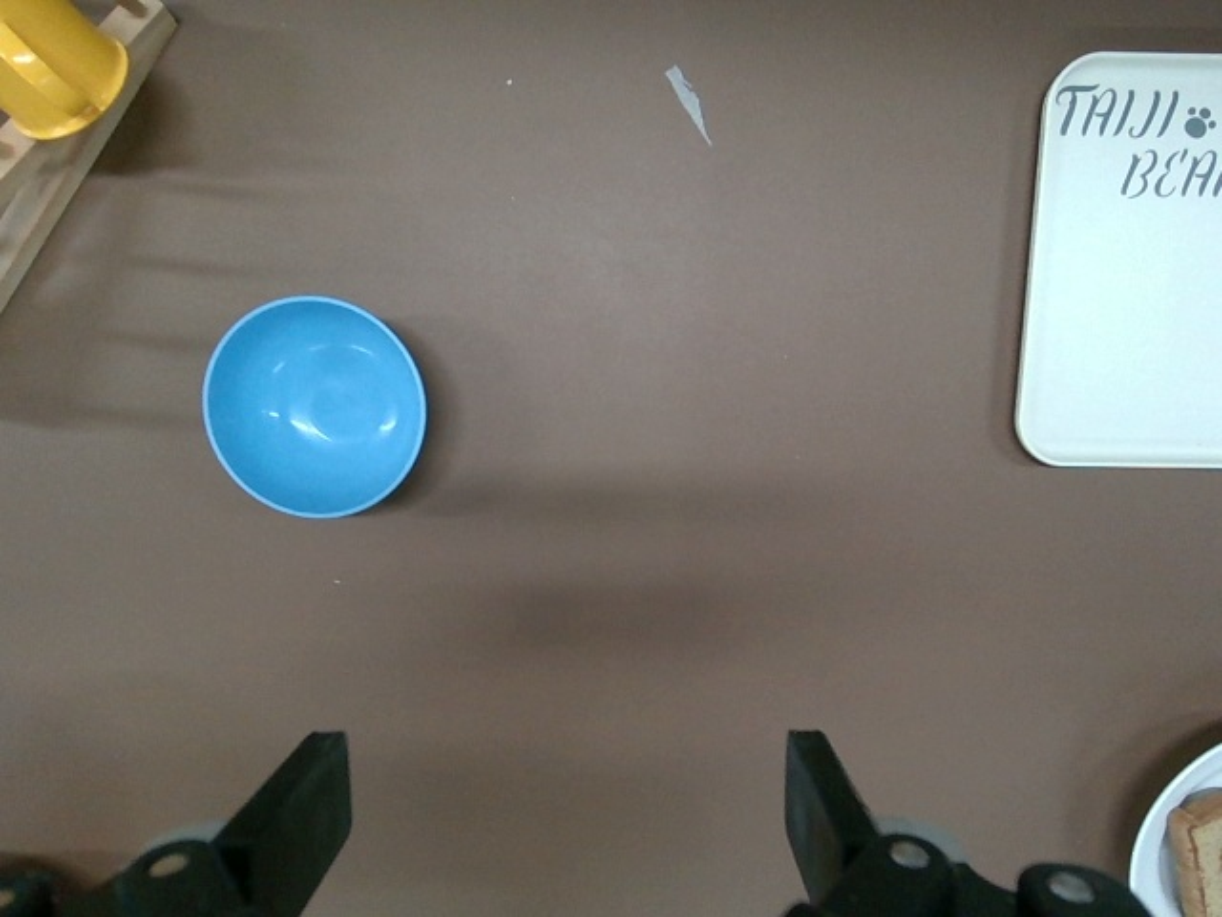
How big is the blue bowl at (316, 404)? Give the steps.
Actual size: about 13.3 cm
Edge pixels: (201, 406), (426, 406)
Size in the image = 426 - 201 = 225 px
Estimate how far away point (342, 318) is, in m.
0.45
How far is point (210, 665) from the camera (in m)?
0.52
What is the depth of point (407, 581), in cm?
51.6
